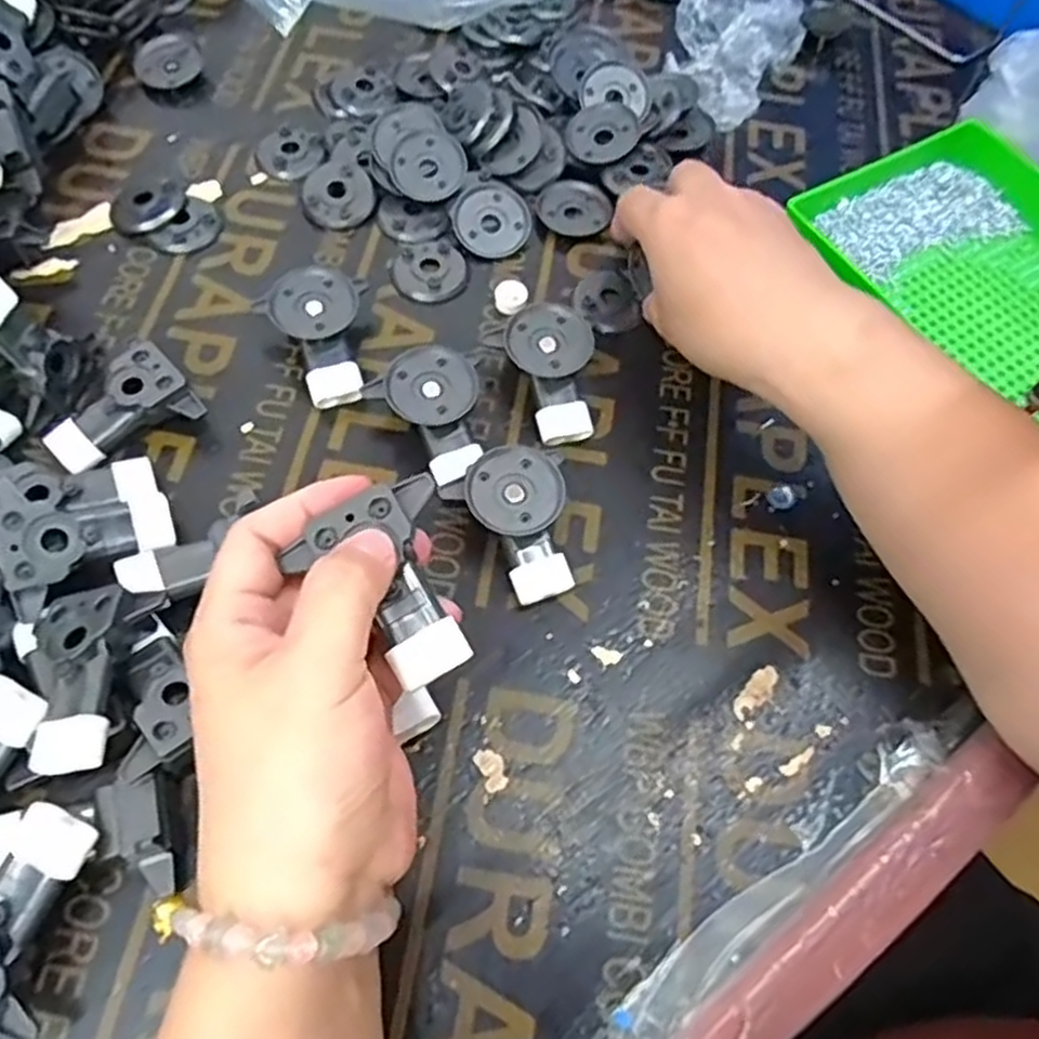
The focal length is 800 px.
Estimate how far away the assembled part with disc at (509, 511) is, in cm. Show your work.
Endpoints: (479, 456), (574, 586)
Physical span ≈ 7.2 cm
Span in the image = √((574 - 479)² + (586 - 456)²) = 161 px
Depth = focal length · physical span / span in the image = 800 · 7.2 / 161 = 35.8 cm
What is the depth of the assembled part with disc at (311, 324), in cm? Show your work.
Endpoints: (315, 265), (316, 408)
Physical span ≈ 7.1 cm
Span in the image = √((316 - 315)² + (408 - 265)²) = 143 px
Depth = focal length · physical span / span in the image = 800 · 7.1 / 143 = 39.7 cm
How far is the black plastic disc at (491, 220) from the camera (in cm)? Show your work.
Endpoints: (451, 220), (532, 220)
Physical span ≈ 4.6 cm
Span in the image = 532 - 451 = 81 px
Depth = focal length · physical span / span in the image = 800 · 4.6 / 81 = 45.4 cm
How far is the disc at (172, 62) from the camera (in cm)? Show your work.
Endpoints: (132, 62), (203, 62)
Physical span ≈ 4.4 cm
Span in the image = 203 - 132 = 71 px
Depth = focal length · physical span / span in the image = 800 · 4.4 / 71 = 49.6 cm
